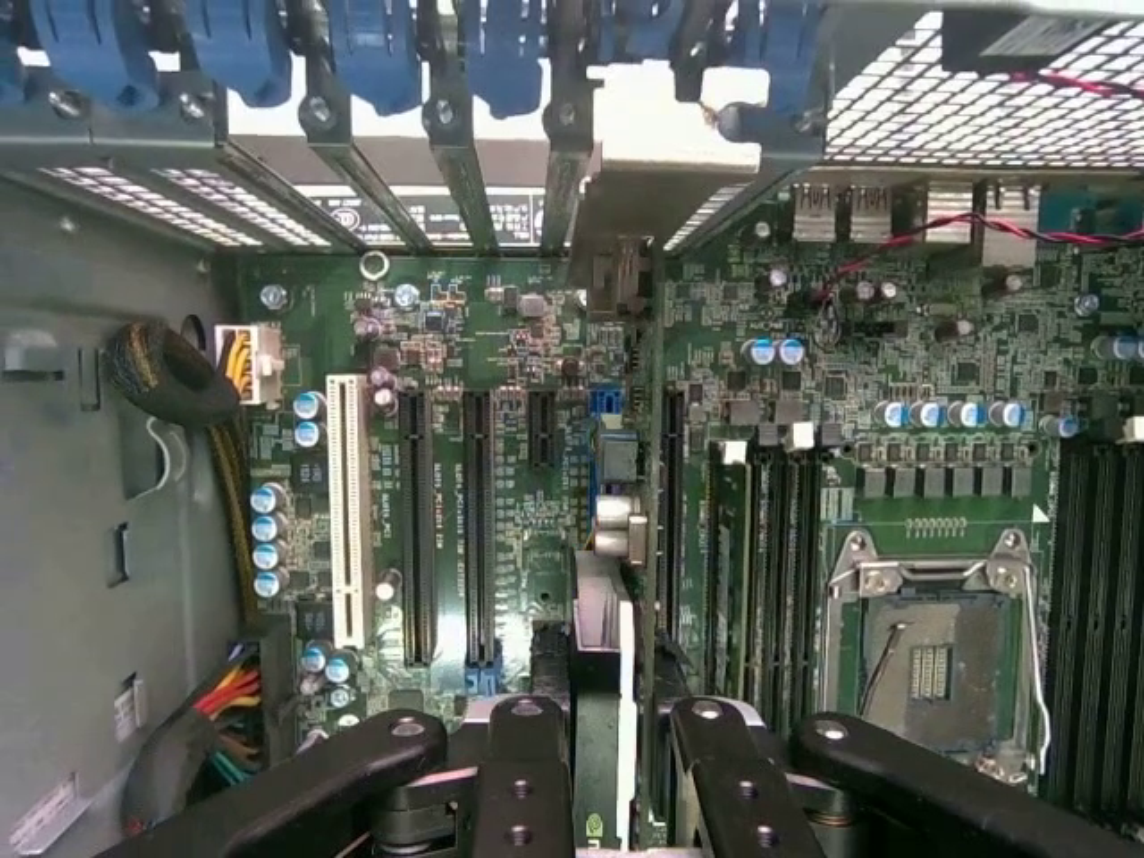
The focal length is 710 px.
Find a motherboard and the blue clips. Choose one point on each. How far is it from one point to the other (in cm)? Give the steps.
Motherboard: at (537, 358), depth ≈ 23.1 cm
Blue clips: at (378, 47), depth ≈ 10.2 cm
Gap in the image plane ≈ 3.6 cm
Depth gap = 23.1 − 10.2 = 12.9 cm
Straight-line distance = √(gap in the image plane² + depth gap²) = √(3.6² + 12.9²) = 13.4 cm
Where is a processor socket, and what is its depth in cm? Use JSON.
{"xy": [928, 662], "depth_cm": 24.6}
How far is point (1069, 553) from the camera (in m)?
0.243
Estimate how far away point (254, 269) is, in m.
0.224
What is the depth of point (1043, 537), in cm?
24.7
